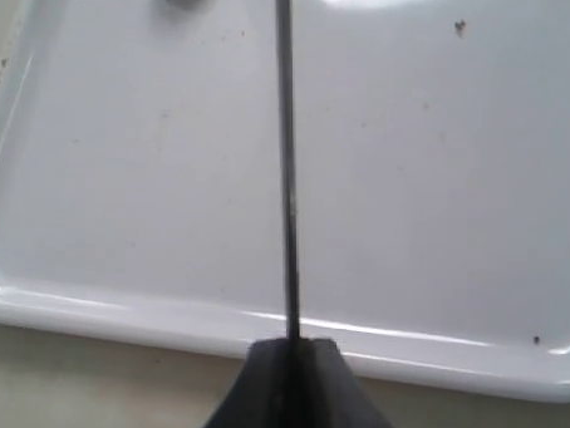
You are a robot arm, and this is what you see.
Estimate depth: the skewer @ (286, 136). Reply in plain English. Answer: About 9.5 inches from the camera.
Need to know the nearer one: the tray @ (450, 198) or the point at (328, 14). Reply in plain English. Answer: The tray @ (450, 198) is closer to the camera.
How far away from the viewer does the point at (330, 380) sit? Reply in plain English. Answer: Looks like 3.8 inches.
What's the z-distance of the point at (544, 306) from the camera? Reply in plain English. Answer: I'd say 8.1 inches.
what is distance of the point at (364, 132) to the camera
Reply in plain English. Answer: Approximately 9.4 inches.
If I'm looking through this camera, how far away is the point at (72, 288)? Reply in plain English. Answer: Its depth is about 9.3 inches.
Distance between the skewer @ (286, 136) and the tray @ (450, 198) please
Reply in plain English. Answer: My estimate is 2.6 inches.
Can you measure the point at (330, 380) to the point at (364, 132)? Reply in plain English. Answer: Estimated: 6.2 inches.
